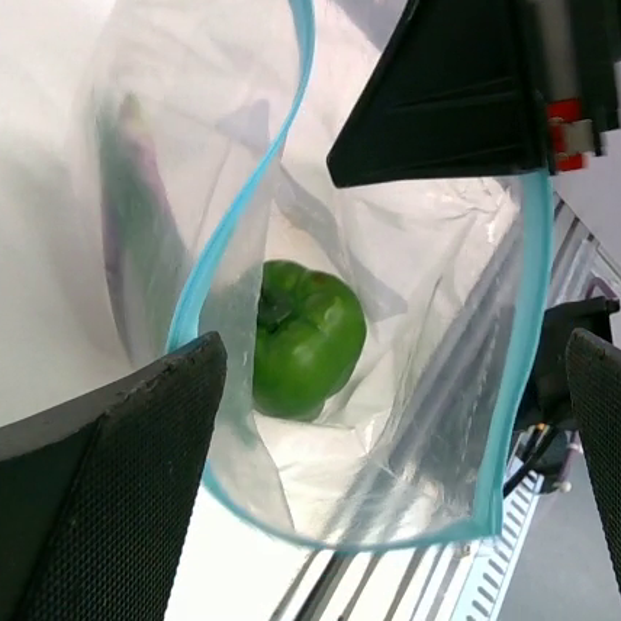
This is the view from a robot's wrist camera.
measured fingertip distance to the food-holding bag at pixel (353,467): 28.9 cm
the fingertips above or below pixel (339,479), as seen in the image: above
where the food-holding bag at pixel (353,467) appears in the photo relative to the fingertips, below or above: below
